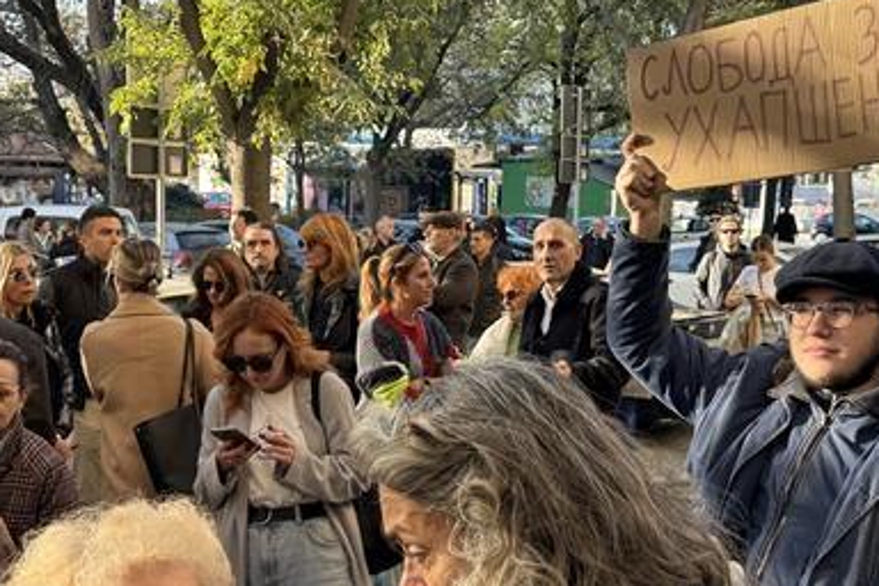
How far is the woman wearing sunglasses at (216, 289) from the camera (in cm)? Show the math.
Edge pixels: (239, 256), (185, 316)
Actual size ≈ 37.4 cm
Size in the image = √((239 - 185)² + (316 - 256)²) = 81 px
Focal length ≈ 1210 px
Distance = focal length × actual size / size in the image = 1210 × 37.4 / 81 = 558.7 cm
